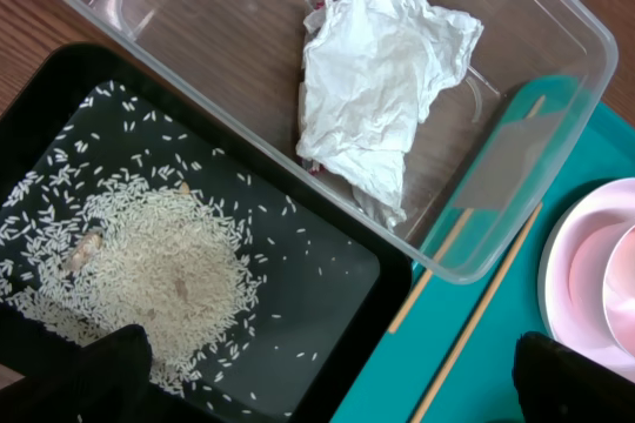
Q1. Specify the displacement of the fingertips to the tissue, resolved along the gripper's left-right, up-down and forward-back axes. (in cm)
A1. Right 3.8 cm, up 6.0 cm, forward 21.0 cm

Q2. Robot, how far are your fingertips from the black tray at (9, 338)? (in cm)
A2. 25.6 cm

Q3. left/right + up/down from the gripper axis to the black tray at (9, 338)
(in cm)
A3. Left 20.7 cm, down 10.6 cm

